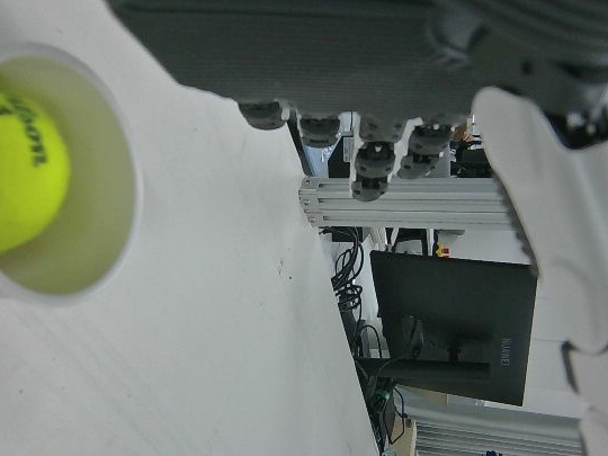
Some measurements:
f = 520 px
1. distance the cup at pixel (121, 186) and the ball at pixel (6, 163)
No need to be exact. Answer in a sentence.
As the crow flies, the cup at pixel (121, 186) to the ball at pixel (6, 163) is 5 centimeters.
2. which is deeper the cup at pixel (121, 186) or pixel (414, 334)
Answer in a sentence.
As for the cup at pixel (121, 186) and pixel (414, 334), the farther away is pixel (414, 334).
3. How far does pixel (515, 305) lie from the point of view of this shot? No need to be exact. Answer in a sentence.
From the viewpoint of this photo, pixel (515, 305) is 101 centimeters away.
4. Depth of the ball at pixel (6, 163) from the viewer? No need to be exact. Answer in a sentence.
In this image, the depth of the ball at pixel (6, 163) is roughly 22 centimeters.
